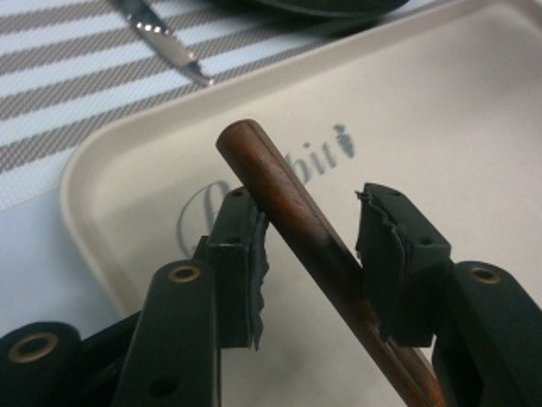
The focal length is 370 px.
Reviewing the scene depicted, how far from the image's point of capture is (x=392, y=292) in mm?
77

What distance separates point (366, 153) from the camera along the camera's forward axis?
0.183 meters

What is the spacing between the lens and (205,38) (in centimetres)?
19.5

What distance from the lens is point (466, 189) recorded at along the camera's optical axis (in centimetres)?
19.0

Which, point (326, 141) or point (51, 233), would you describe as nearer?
point (51, 233)

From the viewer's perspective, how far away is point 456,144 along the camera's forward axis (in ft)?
0.671

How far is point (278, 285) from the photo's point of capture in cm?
14.0

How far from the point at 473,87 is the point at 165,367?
25.5 centimetres

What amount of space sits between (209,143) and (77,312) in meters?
0.083

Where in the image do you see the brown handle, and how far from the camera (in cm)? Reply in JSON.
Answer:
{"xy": [297, 212], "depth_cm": 9.0}

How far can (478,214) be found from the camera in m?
0.184

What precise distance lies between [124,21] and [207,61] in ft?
0.151

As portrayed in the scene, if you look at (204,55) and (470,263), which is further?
(204,55)

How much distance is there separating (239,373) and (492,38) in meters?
0.294

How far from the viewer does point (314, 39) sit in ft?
0.710

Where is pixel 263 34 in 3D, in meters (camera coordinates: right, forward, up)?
(-0.004, 0.207, 0.095)

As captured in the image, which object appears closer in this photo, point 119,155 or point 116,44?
point 119,155

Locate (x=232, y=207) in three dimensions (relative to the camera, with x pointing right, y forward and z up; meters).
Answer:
(-0.009, 0.090, -0.001)
